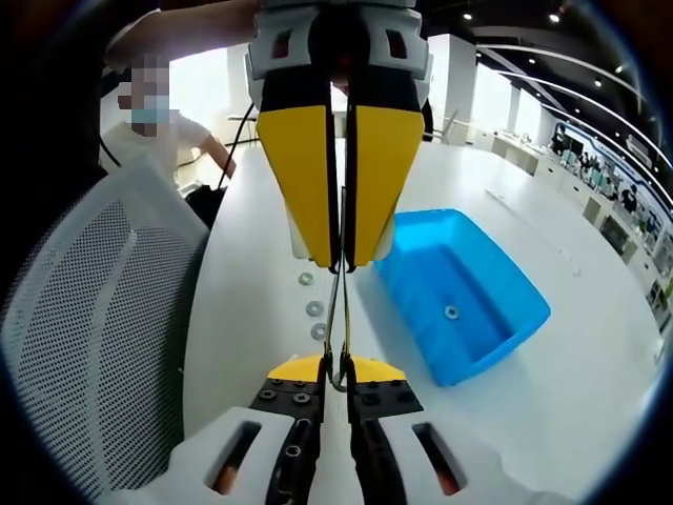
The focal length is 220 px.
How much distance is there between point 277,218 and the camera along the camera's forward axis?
310mm

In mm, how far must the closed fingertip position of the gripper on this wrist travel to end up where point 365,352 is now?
46

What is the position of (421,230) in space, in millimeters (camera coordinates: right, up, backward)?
(92, 30, -237)

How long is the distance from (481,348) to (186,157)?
14.512 ft

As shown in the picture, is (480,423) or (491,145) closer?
(480,423)

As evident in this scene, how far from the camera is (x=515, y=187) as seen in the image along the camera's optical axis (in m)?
0.497

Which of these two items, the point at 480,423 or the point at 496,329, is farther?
the point at 496,329

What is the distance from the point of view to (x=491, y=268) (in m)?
0.195

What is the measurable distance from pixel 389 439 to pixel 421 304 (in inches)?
4.75

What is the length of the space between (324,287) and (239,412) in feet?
0.544

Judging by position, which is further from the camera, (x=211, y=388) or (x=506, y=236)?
(x=506, y=236)

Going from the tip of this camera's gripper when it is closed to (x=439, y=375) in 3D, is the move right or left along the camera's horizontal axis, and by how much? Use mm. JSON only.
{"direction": "right", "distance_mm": 70}

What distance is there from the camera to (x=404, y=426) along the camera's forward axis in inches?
1.94

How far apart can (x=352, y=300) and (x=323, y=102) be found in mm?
175

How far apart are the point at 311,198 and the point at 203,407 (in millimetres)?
175

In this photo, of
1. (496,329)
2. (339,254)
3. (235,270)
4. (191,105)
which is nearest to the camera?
(339,254)

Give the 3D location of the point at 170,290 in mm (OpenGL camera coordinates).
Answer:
(-192, -38, -199)

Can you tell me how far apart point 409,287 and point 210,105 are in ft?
14.226

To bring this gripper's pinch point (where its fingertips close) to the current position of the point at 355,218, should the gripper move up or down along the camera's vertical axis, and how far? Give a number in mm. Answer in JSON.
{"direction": "up", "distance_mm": 72}

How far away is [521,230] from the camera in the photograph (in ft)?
1.029

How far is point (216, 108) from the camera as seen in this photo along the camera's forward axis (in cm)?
279.4

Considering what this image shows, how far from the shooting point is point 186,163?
120.53 inches

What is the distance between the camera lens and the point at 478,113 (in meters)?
3.025

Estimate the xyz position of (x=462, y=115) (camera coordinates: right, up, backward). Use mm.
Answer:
(2287, 2646, -3047)

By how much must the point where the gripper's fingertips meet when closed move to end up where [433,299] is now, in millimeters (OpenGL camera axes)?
(60, 33, -14)

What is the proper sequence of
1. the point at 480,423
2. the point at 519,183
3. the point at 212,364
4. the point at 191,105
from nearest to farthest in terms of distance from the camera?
1. the point at 480,423
2. the point at 212,364
3. the point at 519,183
4. the point at 191,105

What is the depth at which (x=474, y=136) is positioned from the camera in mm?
2483
